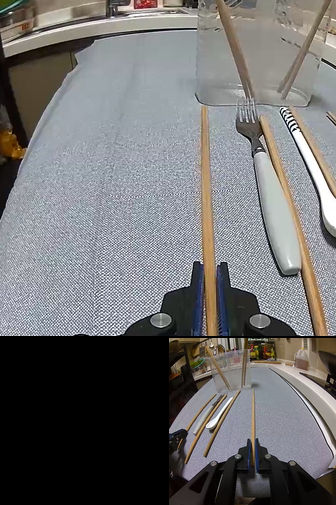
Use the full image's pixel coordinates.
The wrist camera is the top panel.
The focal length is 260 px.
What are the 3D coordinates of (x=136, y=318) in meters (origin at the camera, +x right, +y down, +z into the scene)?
(-0.017, 0.069, 0.107)

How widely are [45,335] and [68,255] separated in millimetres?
49

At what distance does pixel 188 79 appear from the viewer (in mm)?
343

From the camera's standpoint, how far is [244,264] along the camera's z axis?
0.416 feet

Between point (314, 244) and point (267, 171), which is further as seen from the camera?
point (267, 171)

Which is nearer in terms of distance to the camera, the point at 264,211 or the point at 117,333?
the point at 117,333

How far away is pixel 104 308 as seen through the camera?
0.11 metres

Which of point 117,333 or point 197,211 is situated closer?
point 117,333

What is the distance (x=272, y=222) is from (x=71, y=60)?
2.440 feet

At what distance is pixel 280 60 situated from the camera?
254mm

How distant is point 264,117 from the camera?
24.9 cm

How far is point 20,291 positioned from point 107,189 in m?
0.09

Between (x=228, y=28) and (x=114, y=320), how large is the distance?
0.26 m

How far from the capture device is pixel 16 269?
5.04 inches

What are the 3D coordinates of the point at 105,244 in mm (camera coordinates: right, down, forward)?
(-36, 42, 141)

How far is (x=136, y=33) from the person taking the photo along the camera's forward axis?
672 mm

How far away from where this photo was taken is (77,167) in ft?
0.65

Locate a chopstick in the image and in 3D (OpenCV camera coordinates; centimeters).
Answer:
[206, 191], at (2.6, 1.6, 17.1)
